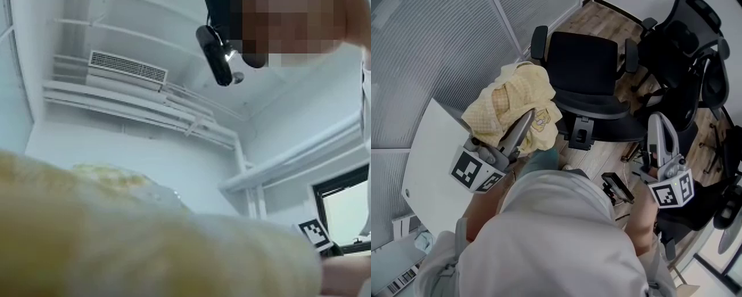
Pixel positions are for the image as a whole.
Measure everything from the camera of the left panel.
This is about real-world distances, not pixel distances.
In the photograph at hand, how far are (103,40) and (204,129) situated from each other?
72.71 inches

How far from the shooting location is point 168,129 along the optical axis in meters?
2.910

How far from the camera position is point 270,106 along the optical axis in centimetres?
291.9

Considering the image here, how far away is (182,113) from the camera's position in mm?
2390

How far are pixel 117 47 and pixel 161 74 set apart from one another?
74.8 centimetres

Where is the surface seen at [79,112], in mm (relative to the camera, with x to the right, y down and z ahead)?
(-1413, -569, 2108)

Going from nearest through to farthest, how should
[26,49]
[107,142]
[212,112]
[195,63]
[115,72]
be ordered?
[26,49]
[115,72]
[107,142]
[195,63]
[212,112]

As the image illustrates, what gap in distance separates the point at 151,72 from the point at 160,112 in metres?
0.562

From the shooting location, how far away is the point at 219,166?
3.144 m

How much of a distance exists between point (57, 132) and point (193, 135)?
85.46 inches

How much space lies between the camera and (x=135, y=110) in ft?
7.141

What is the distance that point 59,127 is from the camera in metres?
1.828

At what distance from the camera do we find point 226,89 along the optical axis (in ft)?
9.561

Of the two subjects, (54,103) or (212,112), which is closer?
(54,103)

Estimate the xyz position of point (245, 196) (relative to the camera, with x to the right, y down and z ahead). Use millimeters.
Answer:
(1034, 767, 2936)

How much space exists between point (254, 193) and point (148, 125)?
6.389 ft

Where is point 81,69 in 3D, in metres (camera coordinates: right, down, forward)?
(-1.247, -1.086, 1.938)

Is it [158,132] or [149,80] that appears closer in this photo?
[149,80]

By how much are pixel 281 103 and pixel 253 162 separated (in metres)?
1.000

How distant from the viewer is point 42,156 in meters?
1.499

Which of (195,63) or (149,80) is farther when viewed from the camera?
(195,63)

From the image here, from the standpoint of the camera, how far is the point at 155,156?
244.1cm

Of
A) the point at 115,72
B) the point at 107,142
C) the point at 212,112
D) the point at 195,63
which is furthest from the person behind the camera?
the point at 212,112
